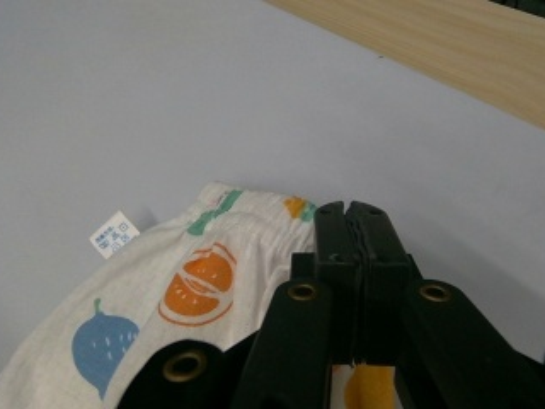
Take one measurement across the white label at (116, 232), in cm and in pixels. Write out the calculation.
Physical size: about 2.1 cm
Edges: (98, 249), (128, 222)
Size in pixels = sqrt((128 - 98)^2 + (249 - 222)^2) = 40 px
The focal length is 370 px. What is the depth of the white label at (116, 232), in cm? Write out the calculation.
Depth = focal length * physical size / size in pixels = 370 * 2.1 / 40 = 19.4 cm
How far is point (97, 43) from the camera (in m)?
0.294
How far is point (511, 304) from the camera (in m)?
0.140
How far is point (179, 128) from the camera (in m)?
0.226
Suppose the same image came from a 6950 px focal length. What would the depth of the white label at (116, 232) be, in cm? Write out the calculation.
Depth = focal length * physical size / size in pixels = 6950 * 2.1 / 40 = 364.9 cm
